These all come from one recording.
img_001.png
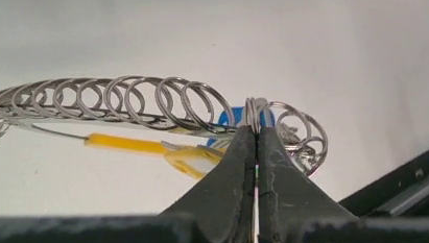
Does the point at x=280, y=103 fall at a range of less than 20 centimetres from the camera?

no

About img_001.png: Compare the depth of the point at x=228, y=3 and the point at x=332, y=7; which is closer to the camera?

the point at x=228, y=3

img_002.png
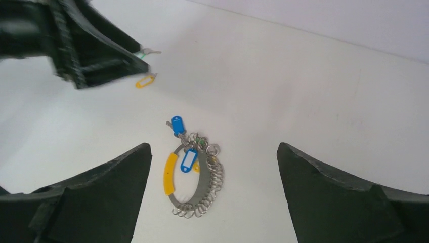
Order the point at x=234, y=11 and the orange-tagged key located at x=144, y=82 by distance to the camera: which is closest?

the orange-tagged key located at x=144, y=82

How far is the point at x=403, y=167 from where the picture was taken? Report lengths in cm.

~40.2 centimetres

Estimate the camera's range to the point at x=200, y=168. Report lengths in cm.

~41.2 centimetres

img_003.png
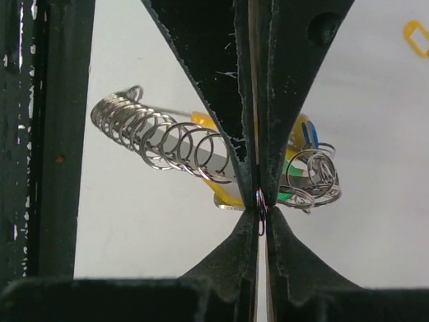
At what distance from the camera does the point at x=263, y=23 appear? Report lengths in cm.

~8.1 centimetres

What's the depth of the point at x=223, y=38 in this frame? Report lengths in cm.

~8.2 centimetres

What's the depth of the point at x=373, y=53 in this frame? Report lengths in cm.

~37.3 centimetres

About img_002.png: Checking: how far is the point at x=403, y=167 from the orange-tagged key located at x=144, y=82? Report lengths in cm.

~57.7 centimetres

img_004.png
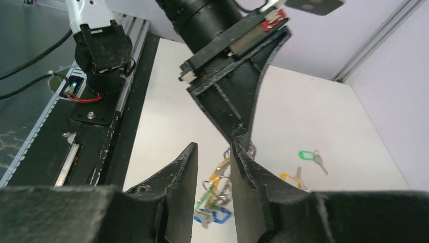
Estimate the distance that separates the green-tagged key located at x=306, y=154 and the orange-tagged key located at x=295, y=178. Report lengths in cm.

~8.4 centimetres

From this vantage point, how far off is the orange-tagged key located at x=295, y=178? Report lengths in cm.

~47.9 centimetres

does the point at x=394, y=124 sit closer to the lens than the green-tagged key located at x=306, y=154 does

no

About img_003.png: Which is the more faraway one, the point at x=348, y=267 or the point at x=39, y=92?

the point at x=348, y=267

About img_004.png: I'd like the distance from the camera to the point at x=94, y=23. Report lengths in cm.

~34.9 centimetres

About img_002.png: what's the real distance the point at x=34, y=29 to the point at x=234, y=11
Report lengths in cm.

~58.6 centimetres

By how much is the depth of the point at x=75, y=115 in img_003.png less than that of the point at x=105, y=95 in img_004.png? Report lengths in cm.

11.2 centimetres

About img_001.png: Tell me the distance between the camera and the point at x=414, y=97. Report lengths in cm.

~54.1 centimetres

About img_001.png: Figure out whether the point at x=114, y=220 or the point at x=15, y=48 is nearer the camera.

the point at x=114, y=220

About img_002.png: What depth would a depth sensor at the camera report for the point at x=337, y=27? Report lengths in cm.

~57.8 centimetres

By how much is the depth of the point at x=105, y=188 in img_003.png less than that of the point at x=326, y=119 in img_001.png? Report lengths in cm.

9.9 centimetres

